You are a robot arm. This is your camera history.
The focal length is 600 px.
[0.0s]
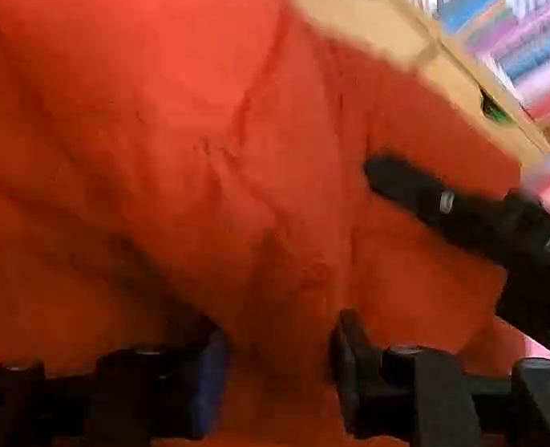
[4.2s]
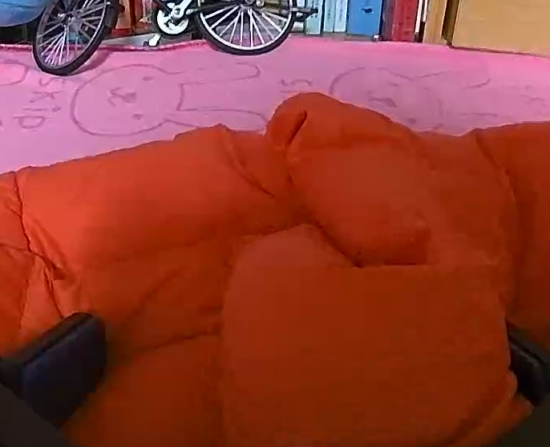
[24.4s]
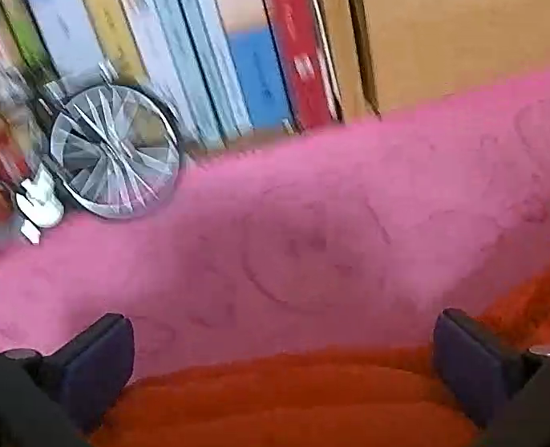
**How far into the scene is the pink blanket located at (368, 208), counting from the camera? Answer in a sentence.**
The depth is 24.6 cm.

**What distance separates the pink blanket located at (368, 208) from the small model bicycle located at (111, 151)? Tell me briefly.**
12.3 cm

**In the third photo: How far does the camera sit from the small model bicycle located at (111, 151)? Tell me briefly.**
Roughly 27.6 cm.

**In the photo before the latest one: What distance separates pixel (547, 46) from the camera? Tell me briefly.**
Roughly 33.8 cm from the viewpoint.

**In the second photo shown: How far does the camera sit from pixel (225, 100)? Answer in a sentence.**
I'd say 29.4 cm.

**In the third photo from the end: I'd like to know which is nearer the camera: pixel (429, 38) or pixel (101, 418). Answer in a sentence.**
Pixel (101, 418) is the nearer one.

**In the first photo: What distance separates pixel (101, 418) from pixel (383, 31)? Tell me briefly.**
Straight line: 48.6 cm.

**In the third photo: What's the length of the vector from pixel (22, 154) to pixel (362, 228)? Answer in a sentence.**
I'd say 16.7 cm.

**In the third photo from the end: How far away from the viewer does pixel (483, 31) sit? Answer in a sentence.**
The camera is 54.8 cm from pixel (483, 31).

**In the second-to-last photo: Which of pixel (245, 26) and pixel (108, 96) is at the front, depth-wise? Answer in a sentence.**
Pixel (108, 96) is closer to the camera.

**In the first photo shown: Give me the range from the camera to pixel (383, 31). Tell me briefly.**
Somewhere near 50.6 cm.

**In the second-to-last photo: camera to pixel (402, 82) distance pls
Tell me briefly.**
Close to 31.7 cm.

